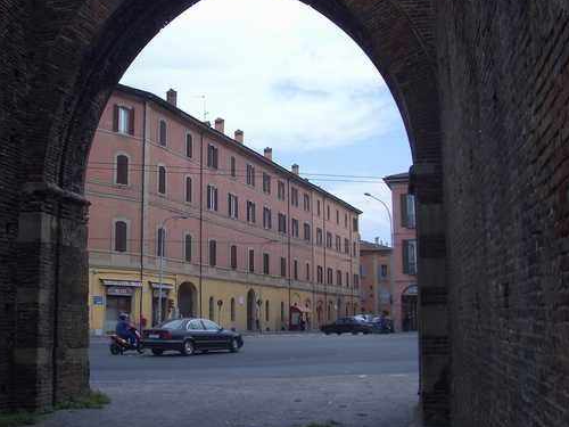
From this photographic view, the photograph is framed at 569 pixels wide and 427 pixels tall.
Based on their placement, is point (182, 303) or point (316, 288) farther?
point (316, 288)

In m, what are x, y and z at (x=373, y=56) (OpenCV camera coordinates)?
(1.40, -2.46, 12.44)

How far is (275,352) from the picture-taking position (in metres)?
30.3

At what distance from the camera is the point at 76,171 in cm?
1305

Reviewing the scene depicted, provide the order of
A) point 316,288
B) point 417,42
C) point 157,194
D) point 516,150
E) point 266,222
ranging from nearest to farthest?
1. point 516,150
2. point 417,42
3. point 157,194
4. point 266,222
5. point 316,288

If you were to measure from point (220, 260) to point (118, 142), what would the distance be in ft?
45.2

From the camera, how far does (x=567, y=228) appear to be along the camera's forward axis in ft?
10.6

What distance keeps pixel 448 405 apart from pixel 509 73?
22.7 feet

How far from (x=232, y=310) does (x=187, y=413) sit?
142 ft

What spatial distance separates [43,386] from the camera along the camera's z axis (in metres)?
11.6

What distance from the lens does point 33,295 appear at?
11533 millimetres

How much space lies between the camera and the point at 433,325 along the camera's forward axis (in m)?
10.8

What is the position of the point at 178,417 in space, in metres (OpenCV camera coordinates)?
(-1.53, 2.93, 11.43)

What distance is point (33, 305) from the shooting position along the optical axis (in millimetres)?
11520

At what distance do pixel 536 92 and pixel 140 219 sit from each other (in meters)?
40.3

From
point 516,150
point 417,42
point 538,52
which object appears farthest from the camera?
point 417,42

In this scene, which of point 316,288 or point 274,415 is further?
point 316,288

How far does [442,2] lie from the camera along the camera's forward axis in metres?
9.05

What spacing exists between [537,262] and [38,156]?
9.39 meters

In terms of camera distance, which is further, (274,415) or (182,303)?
(182,303)

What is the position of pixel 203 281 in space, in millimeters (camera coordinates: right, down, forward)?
(-5148, 4317, 50199)

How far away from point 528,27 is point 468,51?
8.59 ft

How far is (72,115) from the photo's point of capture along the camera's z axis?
41.2ft
